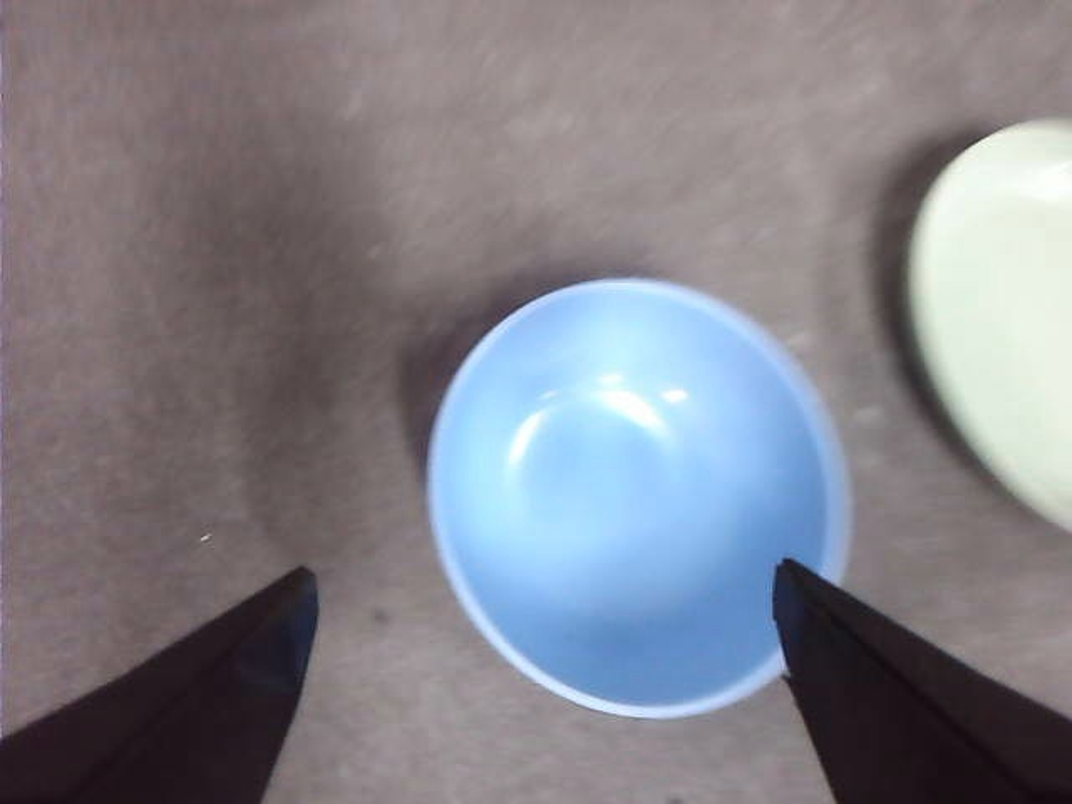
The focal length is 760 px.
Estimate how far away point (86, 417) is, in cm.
25.7
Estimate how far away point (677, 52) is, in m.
0.35
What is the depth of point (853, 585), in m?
0.31
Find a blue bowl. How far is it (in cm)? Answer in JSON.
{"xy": [637, 493], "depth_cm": 28.4}
